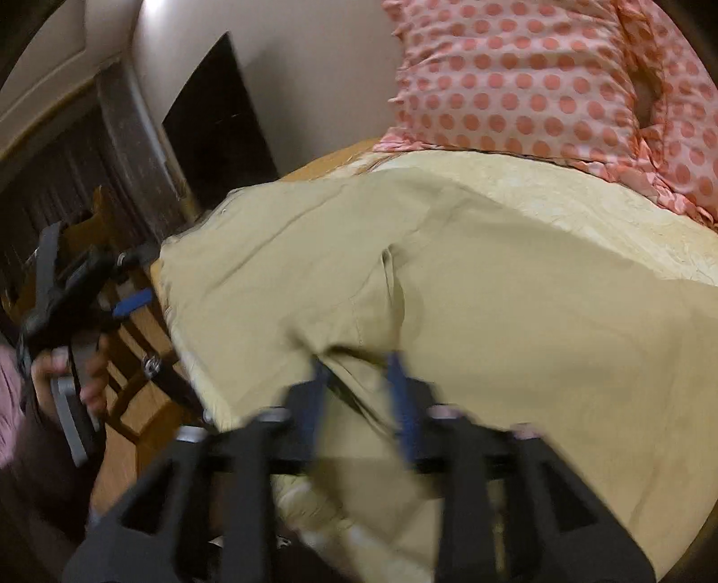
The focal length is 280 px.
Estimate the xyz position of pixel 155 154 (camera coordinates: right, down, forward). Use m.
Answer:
(-2.219, -1.510, 2.127)

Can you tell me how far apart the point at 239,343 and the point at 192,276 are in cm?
13.2

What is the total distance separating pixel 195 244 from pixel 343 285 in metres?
0.235

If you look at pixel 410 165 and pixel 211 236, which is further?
pixel 410 165

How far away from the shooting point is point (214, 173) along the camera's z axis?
1121 mm

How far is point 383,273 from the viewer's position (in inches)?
6.31

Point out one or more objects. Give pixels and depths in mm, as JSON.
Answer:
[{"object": "pants", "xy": [494, 278], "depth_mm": 153}]

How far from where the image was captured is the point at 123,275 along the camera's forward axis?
0.596 feet

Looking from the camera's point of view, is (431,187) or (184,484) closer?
(184,484)

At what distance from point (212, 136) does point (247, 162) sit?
0.911 feet

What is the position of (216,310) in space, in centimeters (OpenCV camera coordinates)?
(-11.0, 1.4, 19.5)

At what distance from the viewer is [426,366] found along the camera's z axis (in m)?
0.126

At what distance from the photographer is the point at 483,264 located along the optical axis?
0.162m

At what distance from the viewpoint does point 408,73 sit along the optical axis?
38.8cm

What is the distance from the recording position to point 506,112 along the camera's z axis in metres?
0.299

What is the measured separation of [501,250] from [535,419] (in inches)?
4.44

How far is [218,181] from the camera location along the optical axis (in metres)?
1.142

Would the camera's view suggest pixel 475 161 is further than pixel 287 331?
Yes
